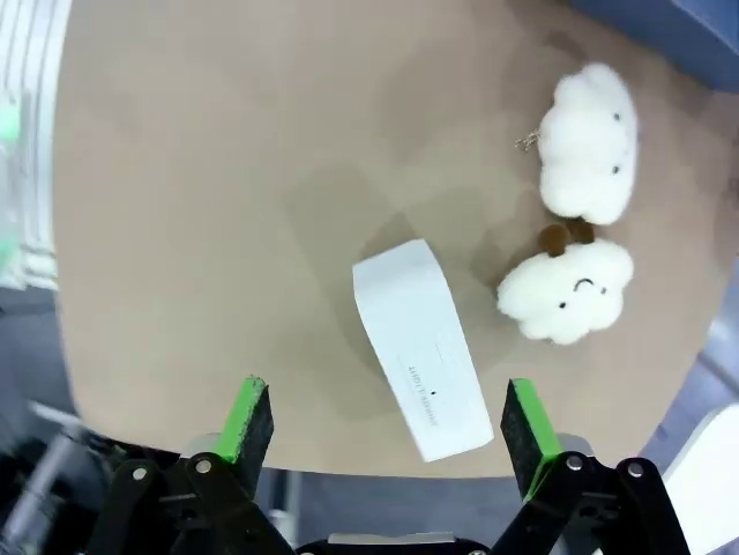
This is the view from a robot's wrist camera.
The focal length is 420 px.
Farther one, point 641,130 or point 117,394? point 117,394
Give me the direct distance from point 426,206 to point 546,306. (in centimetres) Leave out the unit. 9.5
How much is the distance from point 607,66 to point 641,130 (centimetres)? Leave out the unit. 4.9
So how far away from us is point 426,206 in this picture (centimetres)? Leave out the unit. 25.5
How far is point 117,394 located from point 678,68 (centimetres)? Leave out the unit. 50.9
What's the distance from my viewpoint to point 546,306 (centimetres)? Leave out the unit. 22.7
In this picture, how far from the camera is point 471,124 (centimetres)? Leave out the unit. 23.7
